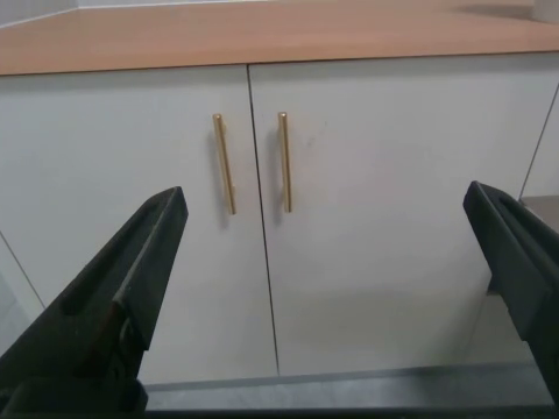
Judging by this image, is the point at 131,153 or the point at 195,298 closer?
the point at 131,153

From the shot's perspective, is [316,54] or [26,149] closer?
[316,54]

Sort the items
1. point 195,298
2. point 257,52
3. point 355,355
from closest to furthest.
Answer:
point 257,52 < point 195,298 < point 355,355

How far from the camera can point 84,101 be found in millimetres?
469

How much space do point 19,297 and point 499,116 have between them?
2.597 ft

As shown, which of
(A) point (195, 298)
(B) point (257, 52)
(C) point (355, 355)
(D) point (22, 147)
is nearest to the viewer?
(B) point (257, 52)

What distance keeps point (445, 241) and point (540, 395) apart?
53.9 cm

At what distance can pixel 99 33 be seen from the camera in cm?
54.5

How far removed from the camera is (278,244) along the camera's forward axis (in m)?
0.603

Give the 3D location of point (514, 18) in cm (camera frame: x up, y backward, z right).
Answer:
(29.9, -57.6, 36.6)

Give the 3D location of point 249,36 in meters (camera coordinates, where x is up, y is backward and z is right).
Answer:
(0.218, -0.486, -0.037)

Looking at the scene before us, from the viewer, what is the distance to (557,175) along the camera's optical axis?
0.554 m

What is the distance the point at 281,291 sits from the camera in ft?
2.174

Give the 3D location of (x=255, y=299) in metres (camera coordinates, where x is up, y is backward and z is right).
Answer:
(-0.159, -0.671, -0.042)

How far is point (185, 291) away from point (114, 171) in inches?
9.40

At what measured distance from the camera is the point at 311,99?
47.5 cm

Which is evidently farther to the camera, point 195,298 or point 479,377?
point 479,377

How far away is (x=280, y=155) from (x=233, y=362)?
472 mm

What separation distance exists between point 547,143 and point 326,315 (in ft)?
1.489

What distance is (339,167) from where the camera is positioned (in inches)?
20.89

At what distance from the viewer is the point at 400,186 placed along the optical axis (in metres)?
0.552

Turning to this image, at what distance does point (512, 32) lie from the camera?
1.532 feet

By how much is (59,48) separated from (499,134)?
56.4 centimetres
